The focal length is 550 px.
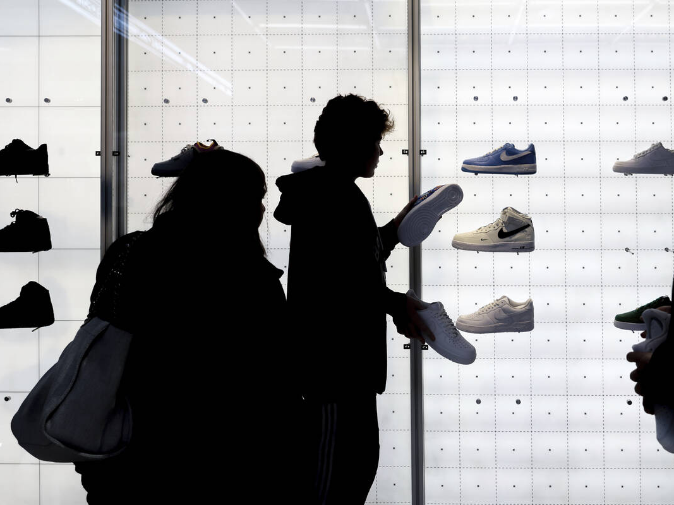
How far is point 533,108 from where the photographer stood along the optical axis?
3115 millimetres

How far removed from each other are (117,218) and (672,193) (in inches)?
127

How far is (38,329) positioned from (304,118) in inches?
79.4

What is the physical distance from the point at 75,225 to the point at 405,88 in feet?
6.91

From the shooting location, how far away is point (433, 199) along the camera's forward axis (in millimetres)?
2471

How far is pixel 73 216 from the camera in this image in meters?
3.29

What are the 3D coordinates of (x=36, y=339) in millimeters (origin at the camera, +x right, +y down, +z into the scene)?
(-1774, 514, 3279)

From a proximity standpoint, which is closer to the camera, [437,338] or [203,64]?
[437,338]

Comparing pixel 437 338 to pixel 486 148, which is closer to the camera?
pixel 437 338

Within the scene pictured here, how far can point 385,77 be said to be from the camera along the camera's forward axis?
312cm

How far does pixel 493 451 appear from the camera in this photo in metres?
3.10

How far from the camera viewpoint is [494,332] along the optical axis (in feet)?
9.45

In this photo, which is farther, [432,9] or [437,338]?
[432,9]

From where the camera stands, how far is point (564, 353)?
3.10 m

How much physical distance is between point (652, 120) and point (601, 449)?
75.2 inches

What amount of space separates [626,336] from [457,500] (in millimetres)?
1351

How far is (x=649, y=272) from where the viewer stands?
10.1 ft

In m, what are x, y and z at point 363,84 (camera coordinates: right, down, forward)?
(0.15, -0.96, 3.13)

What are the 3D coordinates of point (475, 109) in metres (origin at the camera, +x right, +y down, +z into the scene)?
(0.80, -0.83, 3.13)

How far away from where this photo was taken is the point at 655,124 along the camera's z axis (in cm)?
309

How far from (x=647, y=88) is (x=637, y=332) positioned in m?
1.41
